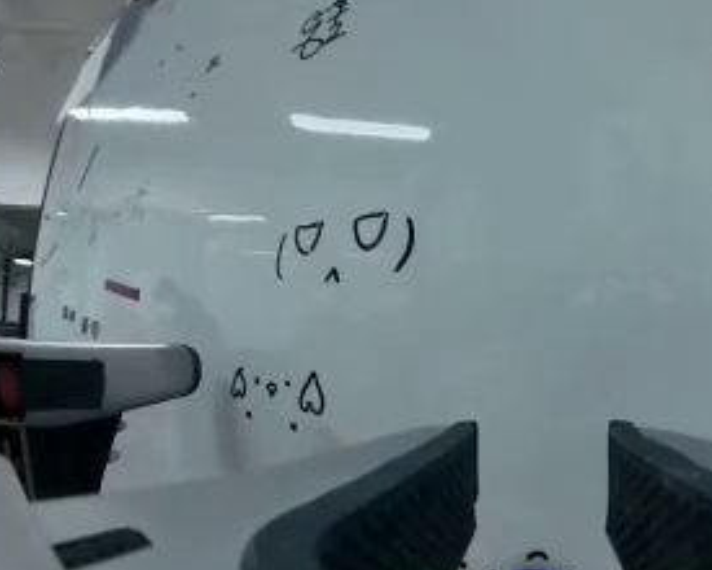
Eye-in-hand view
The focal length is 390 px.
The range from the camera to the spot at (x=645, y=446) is 7 centimetres.
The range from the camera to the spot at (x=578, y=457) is 12 centimetres.
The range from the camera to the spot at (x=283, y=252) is 23 centimetres.
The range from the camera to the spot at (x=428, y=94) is 18 centimetres.
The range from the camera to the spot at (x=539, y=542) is 13 centimetres.
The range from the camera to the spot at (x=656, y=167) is 11 centimetres.
